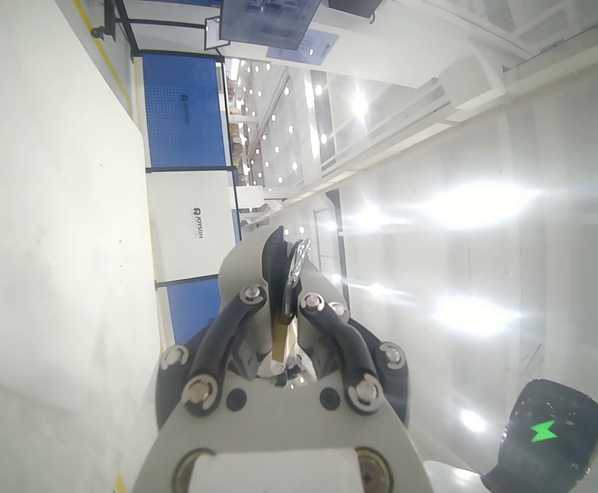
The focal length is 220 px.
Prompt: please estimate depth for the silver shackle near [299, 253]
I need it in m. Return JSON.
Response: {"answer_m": 0.115}

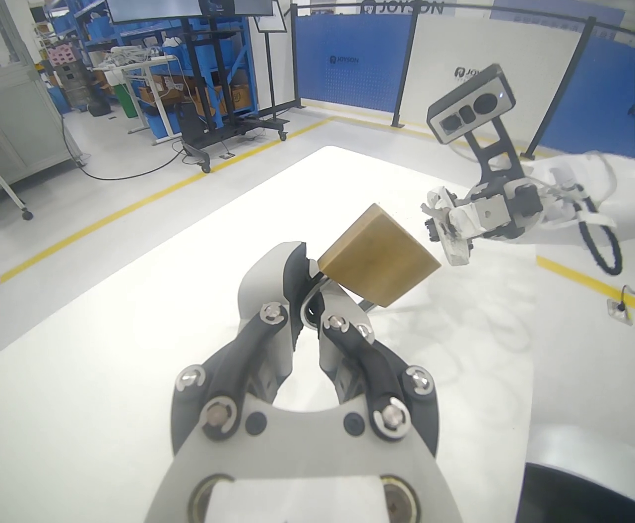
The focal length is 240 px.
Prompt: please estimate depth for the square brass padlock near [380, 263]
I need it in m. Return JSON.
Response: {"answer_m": 0.108}

